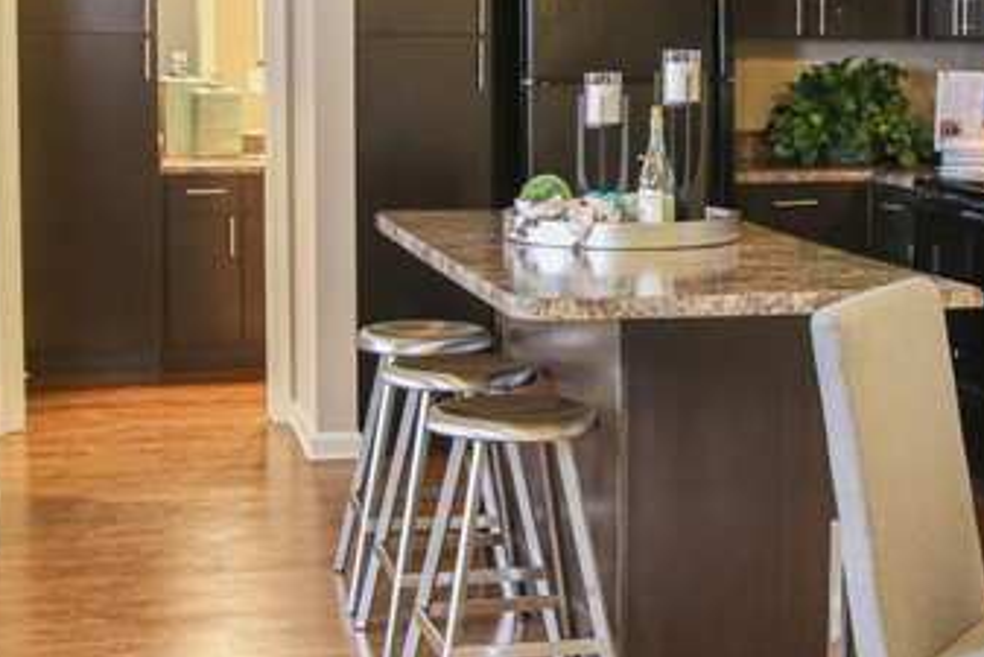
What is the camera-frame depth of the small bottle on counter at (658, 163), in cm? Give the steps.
Edges: (656, 104), (655, 223)
Actual size parallel to the image plane ≈ 26.6 cm
Apparent size = √((656 − 655)² + (223 − 104)²) = 119 px
Focal length ≈ 2060 px
Distance from the camera = focal length × actual size / apparent size = 2060 × 26.6 / 119 = 460.5 cm
